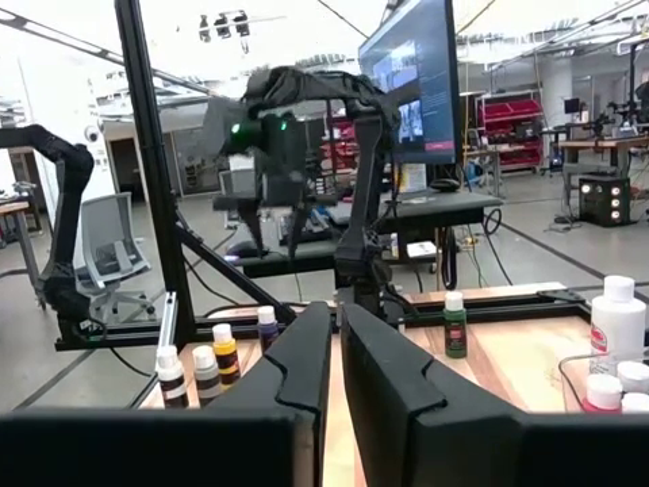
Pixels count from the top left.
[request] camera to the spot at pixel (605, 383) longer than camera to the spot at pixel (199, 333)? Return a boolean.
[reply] false
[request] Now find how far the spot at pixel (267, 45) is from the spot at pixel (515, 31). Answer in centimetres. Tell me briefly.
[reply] About 277.0 cm.
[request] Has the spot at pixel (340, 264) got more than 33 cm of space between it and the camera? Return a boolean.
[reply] true
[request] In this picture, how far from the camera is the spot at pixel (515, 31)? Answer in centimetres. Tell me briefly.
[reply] Close to 504.4 cm.
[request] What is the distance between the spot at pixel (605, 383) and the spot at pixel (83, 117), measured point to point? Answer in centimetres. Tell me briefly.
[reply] Estimated: 411.0 cm.
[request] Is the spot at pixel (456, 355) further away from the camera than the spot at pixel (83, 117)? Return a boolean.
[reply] false
